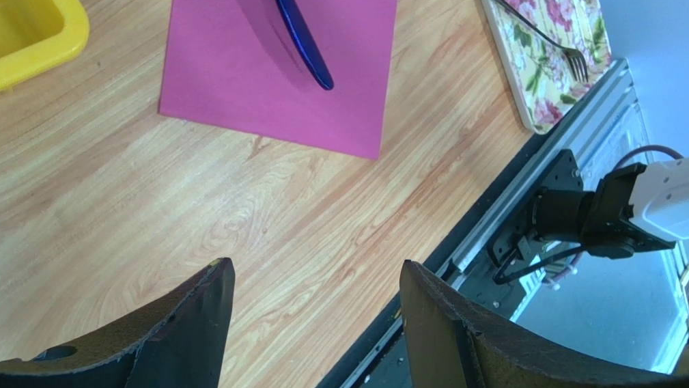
For the tabletop at [82, 190] versus the point at [311, 298], the deeper object is the point at [311, 298].
In this image, the depth of the point at [145, 133] is roughly 302 mm.
Judging by eye, the point at [74, 113] is 276 mm from the camera.
Out of the point at [399, 341] and the point at [419, 304], closest to the camera is the point at [419, 304].
Measured from the camera, the point at [481, 259] is 516 mm away.
The depth of the point at [463, 243] is 504 mm.
Measured point to point, the point at [311, 298] and the tabletop at [82, 190] are 202 mm apart.
The Euclidean distance from the point at [399, 341] to the point at [481, 259] measures 143 mm.
